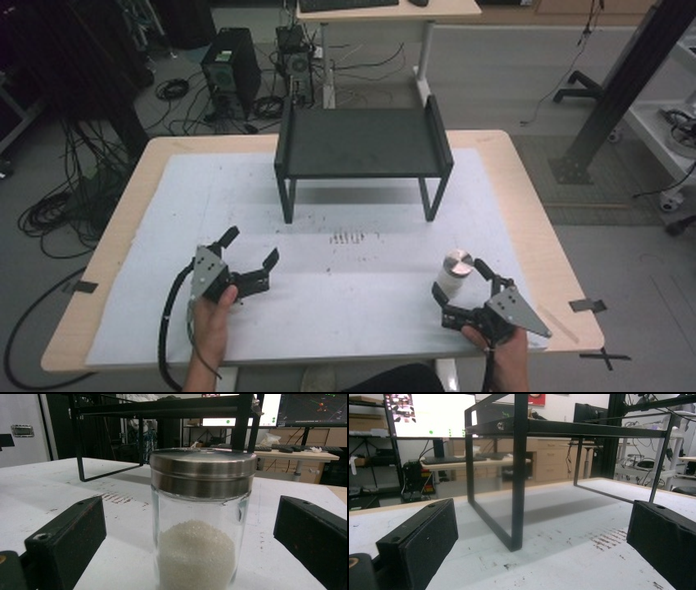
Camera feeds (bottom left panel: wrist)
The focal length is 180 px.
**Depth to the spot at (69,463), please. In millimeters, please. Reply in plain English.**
The spot at (69,463) is at a depth of 577 millimeters.

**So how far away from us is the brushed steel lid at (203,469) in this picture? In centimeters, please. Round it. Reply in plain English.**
From where the picture was taken, the brushed steel lid at (203,469) is about 6 centimeters away.

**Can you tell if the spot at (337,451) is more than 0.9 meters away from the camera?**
Yes.

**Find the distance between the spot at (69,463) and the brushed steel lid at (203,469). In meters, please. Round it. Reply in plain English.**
A string stretched from the spot at (69,463) to the brushed steel lid at (203,469) would measure 0.63 meters.

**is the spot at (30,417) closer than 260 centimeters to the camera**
Yes.

